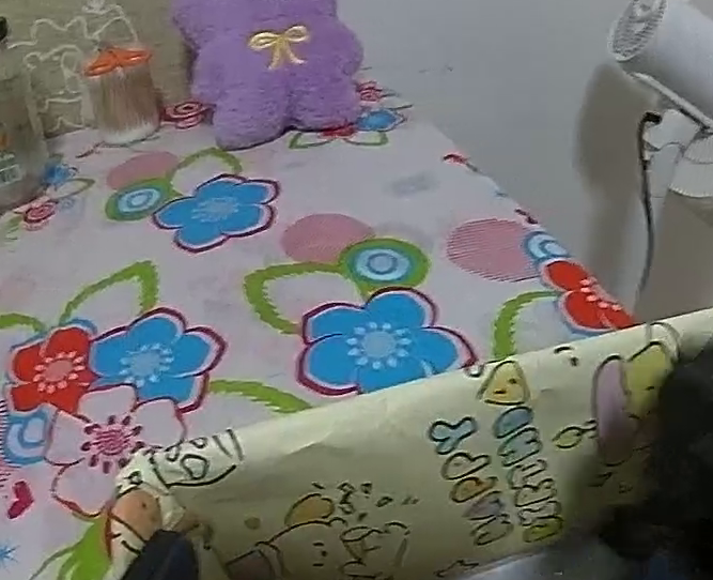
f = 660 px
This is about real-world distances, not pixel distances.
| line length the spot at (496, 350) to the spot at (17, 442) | 231 mm |
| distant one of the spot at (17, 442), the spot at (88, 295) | the spot at (88, 295) |
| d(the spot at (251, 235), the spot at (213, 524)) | 263 mm |
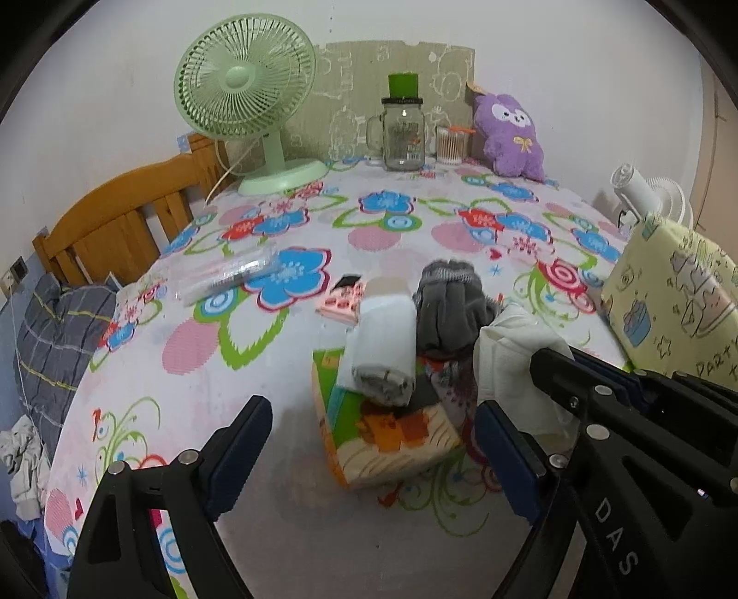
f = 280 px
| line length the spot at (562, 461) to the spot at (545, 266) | 230 mm |
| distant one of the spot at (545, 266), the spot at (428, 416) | the spot at (545, 266) |
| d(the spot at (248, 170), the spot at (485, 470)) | 690 mm |
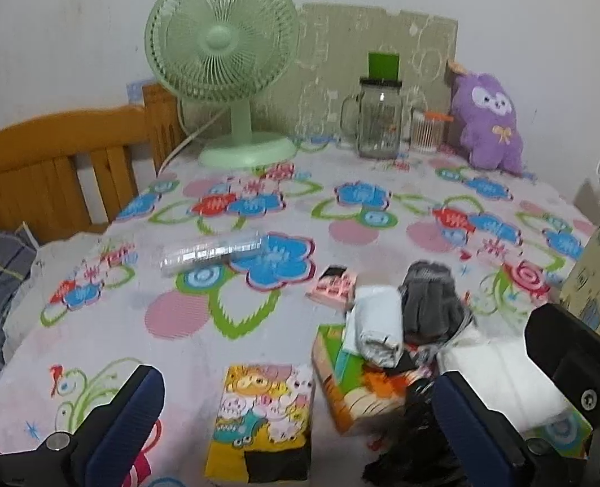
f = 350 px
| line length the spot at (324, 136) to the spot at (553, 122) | 572 mm |
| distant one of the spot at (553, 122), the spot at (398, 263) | the spot at (553, 122) |
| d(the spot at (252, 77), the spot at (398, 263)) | 327 mm |
